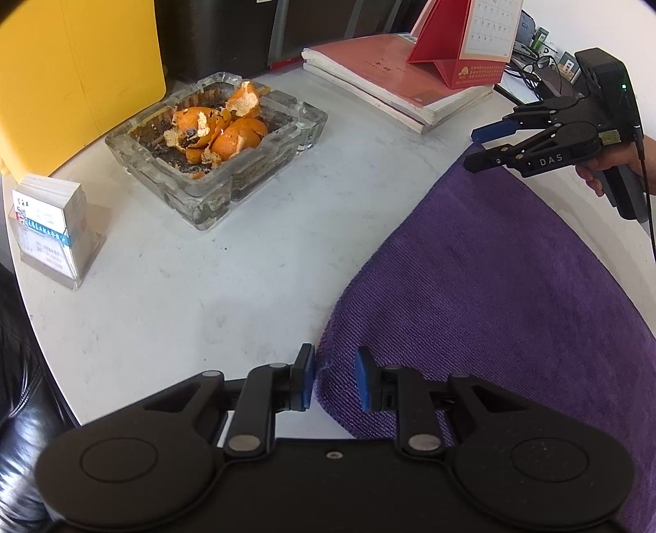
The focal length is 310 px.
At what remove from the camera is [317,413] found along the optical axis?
156 millimetres

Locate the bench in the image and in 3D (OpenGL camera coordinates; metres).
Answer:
(205, 287), at (-0.080, -0.004, -0.177)

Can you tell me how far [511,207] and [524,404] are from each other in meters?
0.239

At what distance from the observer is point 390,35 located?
1.121 ft

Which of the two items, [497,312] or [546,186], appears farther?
[546,186]

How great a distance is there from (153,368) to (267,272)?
93 mm

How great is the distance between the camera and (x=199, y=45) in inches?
8.20

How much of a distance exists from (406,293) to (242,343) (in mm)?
105

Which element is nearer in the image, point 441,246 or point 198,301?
point 198,301

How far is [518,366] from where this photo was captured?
181 mm

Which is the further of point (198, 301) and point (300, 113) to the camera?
point (300, 113)

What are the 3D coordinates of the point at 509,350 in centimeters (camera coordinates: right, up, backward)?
(12.2, -4.9, -18.6)

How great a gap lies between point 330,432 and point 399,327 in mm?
74

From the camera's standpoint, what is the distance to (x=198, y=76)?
0.245 m

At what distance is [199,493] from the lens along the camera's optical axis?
42 millimetres

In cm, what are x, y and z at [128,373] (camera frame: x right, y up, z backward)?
(-12.3, -5.5, -14.5)

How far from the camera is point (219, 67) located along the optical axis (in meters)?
0.241

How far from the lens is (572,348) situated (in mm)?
196

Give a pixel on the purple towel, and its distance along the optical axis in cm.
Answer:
(492, 287), 20.6 cm
